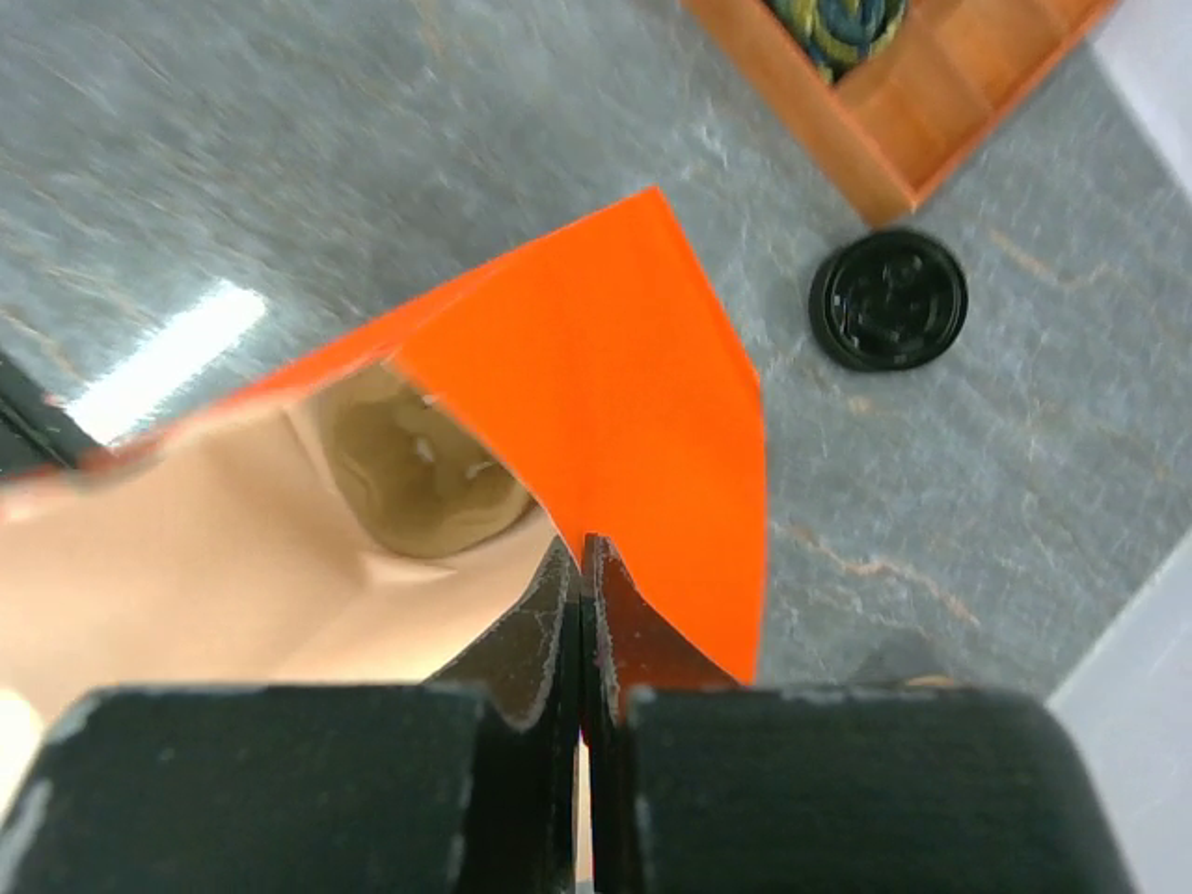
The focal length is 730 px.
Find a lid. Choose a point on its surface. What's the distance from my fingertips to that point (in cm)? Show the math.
Where the fingertips would meet: at (583, 550), depth ≈ 14.9 cm
Lid: at (891, 293), depth ≈ 46.6 cm
Ahead = object depth − fingertip depth = 46.6 − 14.9 = 31.7 cm
Right of the fingertips ≈ 19.4 cm
Down from the fingertips ≈ -12.1 cm
Straight-line distance = √(ahead² + right² + down²) = √(31.7² + 19.4² + (-12.1)²) = 39.1 cm
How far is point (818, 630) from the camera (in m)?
0.496
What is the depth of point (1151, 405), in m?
0.563
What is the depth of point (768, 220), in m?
0.488
